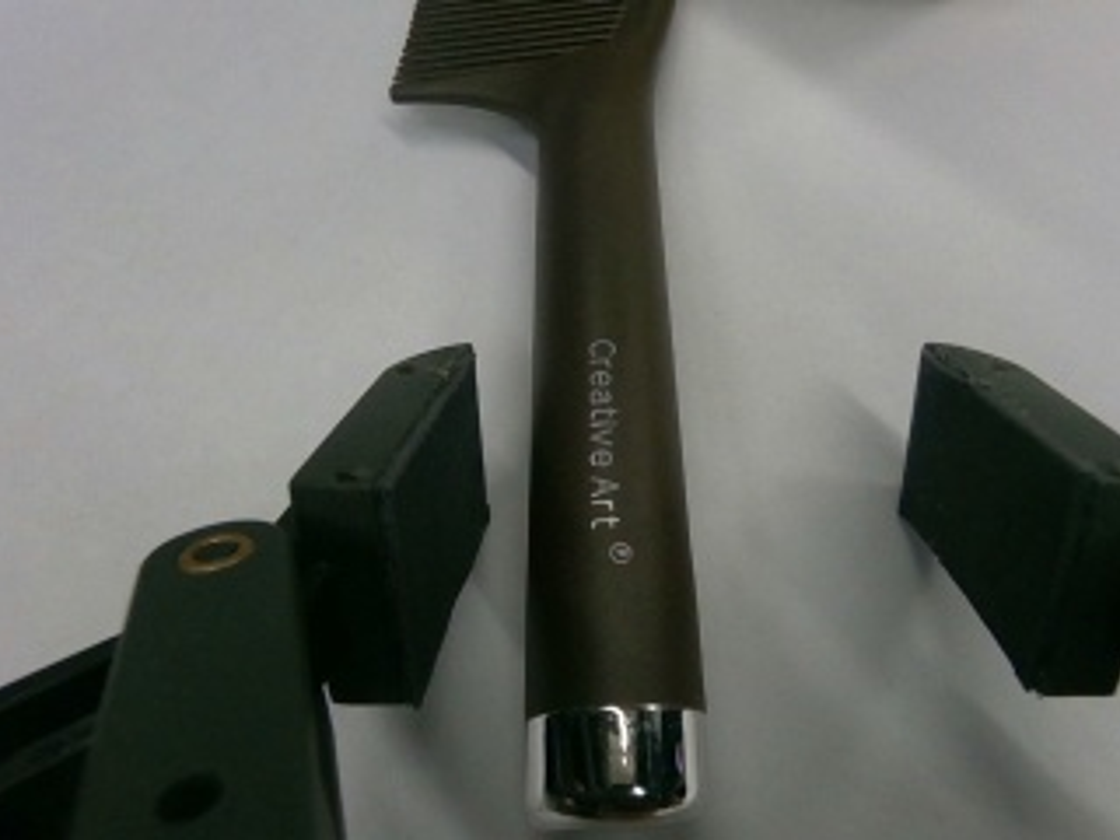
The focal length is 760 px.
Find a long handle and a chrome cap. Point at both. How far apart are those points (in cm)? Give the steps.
Long handle: at (610, 635), depth ~ 7.5 cm
Chrome cap: at (614, 761), depth ~ 7.0 cm
Gap across the image ~ 1.0 cm
Depth gap = 7.5 - 7.0 = 0.5 cm
Total distance = sqrt(gap across the image**2 + depth gap**2) = sqrt(1.0**2 + 0.5**2) = 1.1 cm
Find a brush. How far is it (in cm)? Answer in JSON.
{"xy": [547, 61], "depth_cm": 12.9}
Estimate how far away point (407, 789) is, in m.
0.09
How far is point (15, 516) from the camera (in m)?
0.10
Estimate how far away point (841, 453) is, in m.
0.11
